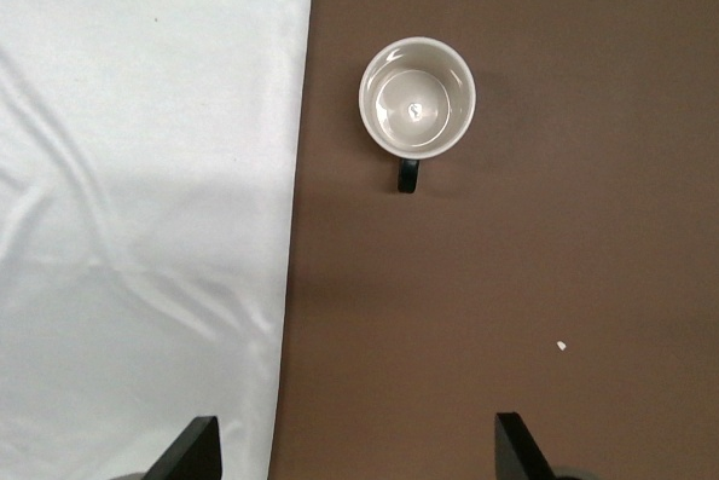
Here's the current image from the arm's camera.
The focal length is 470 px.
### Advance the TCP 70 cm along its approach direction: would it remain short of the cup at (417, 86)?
Nope.

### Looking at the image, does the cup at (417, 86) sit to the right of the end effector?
Yep.

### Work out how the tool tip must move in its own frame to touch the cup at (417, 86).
4.1 cm to the right, then 18.5 cm up, then 31.5 cm forward.

